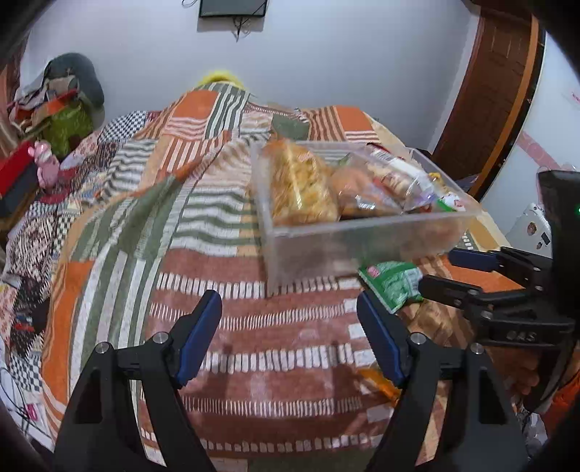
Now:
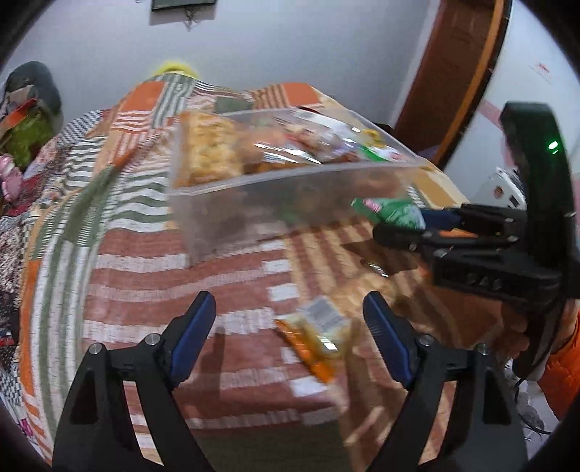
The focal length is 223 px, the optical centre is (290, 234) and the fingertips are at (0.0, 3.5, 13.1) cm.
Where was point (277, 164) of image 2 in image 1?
[366, 209]
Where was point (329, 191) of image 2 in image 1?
[402, 236]
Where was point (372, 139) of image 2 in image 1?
[438, 183]
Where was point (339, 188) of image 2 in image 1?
[410, 234]
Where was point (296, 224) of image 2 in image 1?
[368, 263]
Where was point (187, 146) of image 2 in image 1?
[287, 182]
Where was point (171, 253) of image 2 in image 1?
[245, 281]
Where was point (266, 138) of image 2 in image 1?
[353, 180]
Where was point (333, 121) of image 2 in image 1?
[415, 169]
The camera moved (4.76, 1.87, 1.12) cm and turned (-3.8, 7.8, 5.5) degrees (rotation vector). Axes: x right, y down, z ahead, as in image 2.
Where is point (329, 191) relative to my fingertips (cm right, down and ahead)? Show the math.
Match in image 1: (402, 236)
Lens distortion: too large to triangulate
Estimated depth ≈ 19.6 cm
Right of the camera = (x - centre x) · depth / focal length = (329 - 290) · 19.6 / 223 = 3.4 cm
Down from the camera = (y - centre y) · depth / focal length = (191 - 234) · 19.6 / 223 = -3.8 cm
From the fingertips = (right, down, depth) - fingertips = (3.4, -3.8, 19.6) - (0.0, 3.5, 13.1) = (3.4, -7.3, 6.5) cm
Would the fingertips close on that exact spot? no
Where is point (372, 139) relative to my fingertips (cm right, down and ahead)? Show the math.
Match in image 1: (438, 183)
Lens distortion: too large to triangulate
Estimated depth ≈ 24.9 cm
Right of the camera ≈ 10.3 cm
Down from the camera ≈ -11.9 cm
From the fingertips = (right, down, depth) - fingertips = (10.3, -11.9, 24.9) - (0.0, 3.5, 13.1) = (10.3, -15.4, 11.8) cm
Would the fingertips close on that exact spot? no
